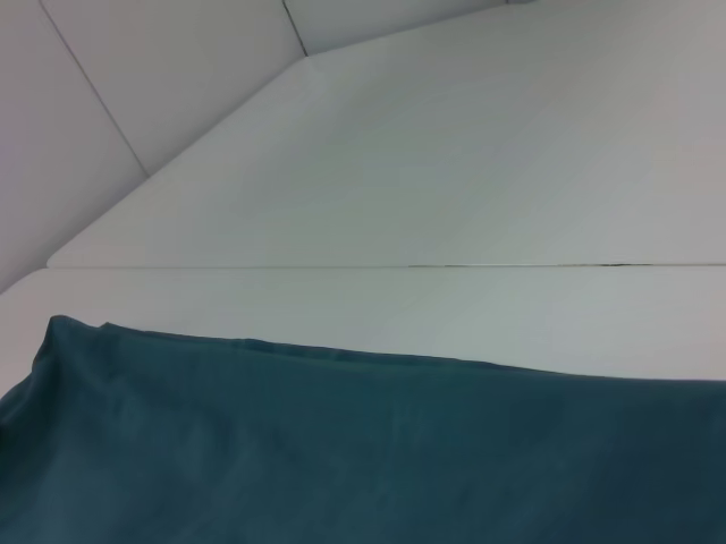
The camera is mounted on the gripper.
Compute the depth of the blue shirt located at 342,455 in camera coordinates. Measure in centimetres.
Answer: 36.5 cm.
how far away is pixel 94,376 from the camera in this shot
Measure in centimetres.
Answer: 53.6 cm.
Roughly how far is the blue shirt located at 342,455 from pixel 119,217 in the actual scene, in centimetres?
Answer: 64.3 cm.
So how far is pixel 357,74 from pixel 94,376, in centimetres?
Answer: 63.0 cm.
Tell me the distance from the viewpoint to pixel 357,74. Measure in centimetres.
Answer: 100.6 cm.
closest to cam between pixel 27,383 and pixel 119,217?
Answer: Pixel 27,383.
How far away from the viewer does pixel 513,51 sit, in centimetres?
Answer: 80.6 cm.
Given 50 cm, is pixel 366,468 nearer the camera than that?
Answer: Yes.
